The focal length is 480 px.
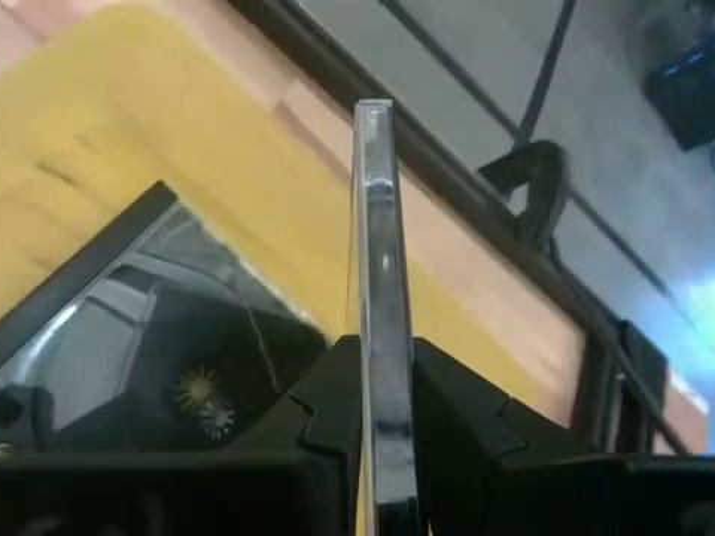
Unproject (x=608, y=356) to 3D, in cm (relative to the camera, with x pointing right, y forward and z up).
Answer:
(19.1, 37.5, -6.8)

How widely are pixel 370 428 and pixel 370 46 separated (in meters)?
1.680

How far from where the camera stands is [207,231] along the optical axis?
229mm

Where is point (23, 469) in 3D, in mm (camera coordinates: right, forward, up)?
(-24, 34, -15)

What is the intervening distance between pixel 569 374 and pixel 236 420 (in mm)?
263

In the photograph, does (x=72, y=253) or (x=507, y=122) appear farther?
(x=507, y=122)

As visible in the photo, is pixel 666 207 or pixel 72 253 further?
pixel 666 207

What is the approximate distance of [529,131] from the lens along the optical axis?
1.957m

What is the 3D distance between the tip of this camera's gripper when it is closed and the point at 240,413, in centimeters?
12.7

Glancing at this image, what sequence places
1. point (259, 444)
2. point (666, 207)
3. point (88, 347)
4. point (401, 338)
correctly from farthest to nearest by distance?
point (666, 207), point (88, 347), point (401, 338), point (259, 444)

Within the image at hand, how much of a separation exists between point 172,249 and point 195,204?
1.18 inches

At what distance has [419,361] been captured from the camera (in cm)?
9.0

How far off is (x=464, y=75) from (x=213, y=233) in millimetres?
1797

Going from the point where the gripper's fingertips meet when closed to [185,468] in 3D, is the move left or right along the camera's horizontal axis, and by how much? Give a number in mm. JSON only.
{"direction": "left", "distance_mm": 18}

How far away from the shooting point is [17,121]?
200mm

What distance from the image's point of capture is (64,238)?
0.198 metres

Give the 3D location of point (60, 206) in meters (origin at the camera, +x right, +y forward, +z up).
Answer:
(-0.127, 0.201, 0.026)

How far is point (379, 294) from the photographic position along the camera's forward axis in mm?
91

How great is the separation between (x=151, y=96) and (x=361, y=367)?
21.0 centimetres

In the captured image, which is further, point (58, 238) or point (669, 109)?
point (669, 109)

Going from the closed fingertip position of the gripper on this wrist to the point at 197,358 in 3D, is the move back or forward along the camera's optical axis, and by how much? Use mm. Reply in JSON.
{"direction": "forward", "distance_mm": 100}

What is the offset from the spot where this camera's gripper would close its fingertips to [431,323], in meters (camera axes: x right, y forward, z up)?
(0.039, 0.189, -0.015)

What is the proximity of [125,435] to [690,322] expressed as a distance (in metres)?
2.649

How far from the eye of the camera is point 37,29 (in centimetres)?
21.5

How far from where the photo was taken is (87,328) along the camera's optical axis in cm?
18.9

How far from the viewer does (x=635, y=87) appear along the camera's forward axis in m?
2.617

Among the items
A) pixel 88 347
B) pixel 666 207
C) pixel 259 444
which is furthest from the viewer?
pixel 666 207
